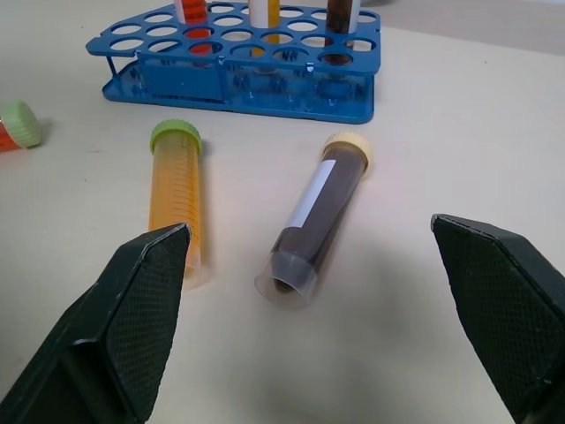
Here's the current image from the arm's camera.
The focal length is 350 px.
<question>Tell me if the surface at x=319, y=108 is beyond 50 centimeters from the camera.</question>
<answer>Nope.</answer>
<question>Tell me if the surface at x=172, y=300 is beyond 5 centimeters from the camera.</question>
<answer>Yep.</answer>
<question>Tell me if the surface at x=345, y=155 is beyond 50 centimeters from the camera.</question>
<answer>Nope.</answer>
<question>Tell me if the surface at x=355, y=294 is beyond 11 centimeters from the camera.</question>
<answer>Yep.</answer>
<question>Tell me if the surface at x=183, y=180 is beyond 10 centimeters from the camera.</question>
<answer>Yep.</answer>
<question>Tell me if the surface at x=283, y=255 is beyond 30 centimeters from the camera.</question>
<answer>Nope.</answer>
